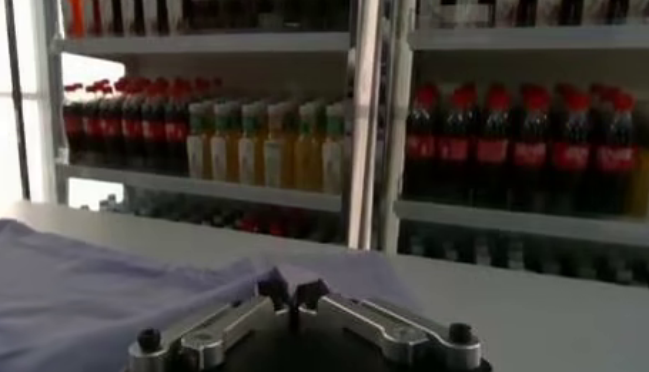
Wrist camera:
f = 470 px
From the spot at pixel <207, 34>, how far is the spot at pixel <164, 211>?
(A) 0.34 m
(B) 0.55 m
Answer:
(B) 0.55 m
I need to know which is nearer the camera, the spot at pixel <164, 211> or the spot at pixel <517, 337>.
(A) the spot at pixel <517, 337>
(B) the spot at pixel <164, 211>
Answer:
(A) the spot at pixel <517, 337>
Depth check: is the spot at pixel <514, 244> in front of the spot at pixel <186, 62> from the camera's point of view?
(A) No
(B) Yes
Answer:
(B) Yes
